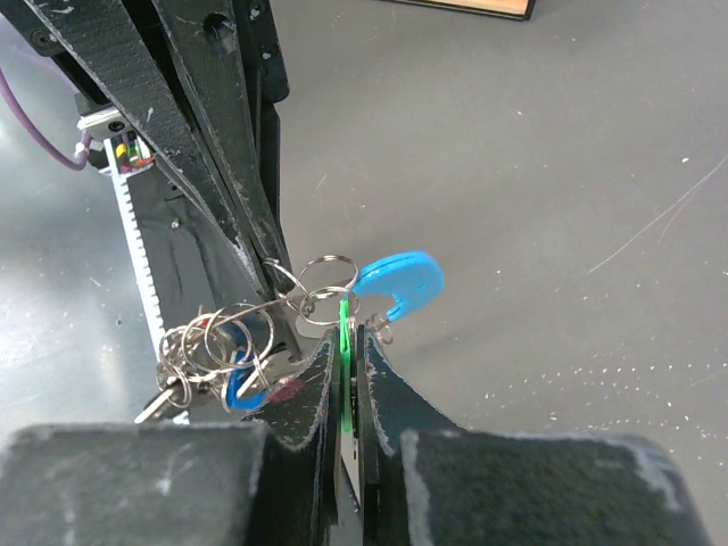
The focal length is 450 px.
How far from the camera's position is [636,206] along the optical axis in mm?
413

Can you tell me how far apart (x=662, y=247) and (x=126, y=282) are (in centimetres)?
50.7

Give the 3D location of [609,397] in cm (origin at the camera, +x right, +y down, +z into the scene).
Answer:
(20.7, 10.2, 37.2)

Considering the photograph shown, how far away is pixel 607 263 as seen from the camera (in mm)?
402

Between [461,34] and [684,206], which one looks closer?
[684,206]

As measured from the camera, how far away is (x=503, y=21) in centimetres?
48.0

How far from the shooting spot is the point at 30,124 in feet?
1.15

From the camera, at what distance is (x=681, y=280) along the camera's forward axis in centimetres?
39.2

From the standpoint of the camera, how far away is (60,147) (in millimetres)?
485

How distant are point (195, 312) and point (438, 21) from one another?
1.322ft

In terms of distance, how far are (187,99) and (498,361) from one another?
33.6cm

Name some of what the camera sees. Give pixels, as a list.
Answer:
- cyan tag [398,286]

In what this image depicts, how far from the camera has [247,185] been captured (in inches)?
5.34

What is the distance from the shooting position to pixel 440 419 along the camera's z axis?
3.08 inches

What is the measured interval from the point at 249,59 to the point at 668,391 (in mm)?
404

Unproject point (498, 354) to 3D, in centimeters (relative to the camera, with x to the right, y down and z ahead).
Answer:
(11.8, 6.8, 39.0)

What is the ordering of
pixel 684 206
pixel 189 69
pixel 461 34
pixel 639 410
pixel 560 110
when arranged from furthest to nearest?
pixel 461 34, pixel 560 110, pixel 684 206, pixel 639 410, pixel 189 69

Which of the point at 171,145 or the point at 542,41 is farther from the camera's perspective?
the point at 542,41
